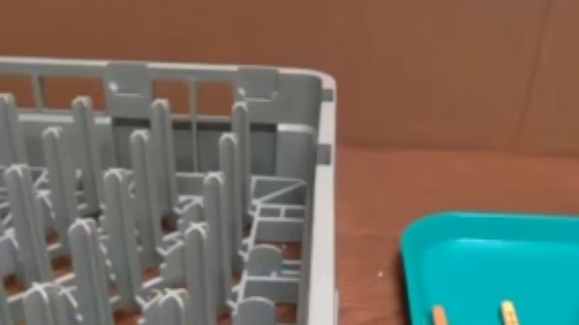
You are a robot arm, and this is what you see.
Q: Which of the spot at pixel (250,92) and the spot at pixel (372,35) is the camera farther from? Answer in JSON.
A: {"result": "spot at pixel (372,35)"}
Q: Camera-to-spot at pixel (57,9) range in inches? Round it. Answer in JSON.
A: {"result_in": 23}
Q: Depth of the spot at pixel (519,238) from the viewer in inches? Round it. Answer in JSON.
A: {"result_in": 18}
Q: Tell me the distance between the camera and the spot at pixel (17,122). [inches] Round it. Answer in JSON.
A: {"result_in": 18}
Q: Which has more distance from the camera: the spot at pixel (104,128) or the spot at pixel (441,90)? Answer in JSON.
A: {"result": "spot at pixel (441,90)"}
Q: Determine the distance from the spot at pixel (57,9) to the spot at pixel (104,128). [inches] Round it. Answer in JSON.
A: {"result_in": 6}
